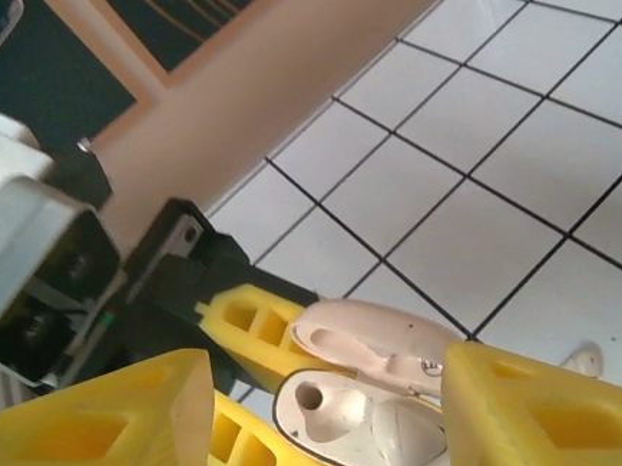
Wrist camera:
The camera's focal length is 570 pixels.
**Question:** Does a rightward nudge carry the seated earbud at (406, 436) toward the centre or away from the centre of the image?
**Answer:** away from the centre

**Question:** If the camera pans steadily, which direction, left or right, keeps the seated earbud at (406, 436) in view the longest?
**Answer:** right

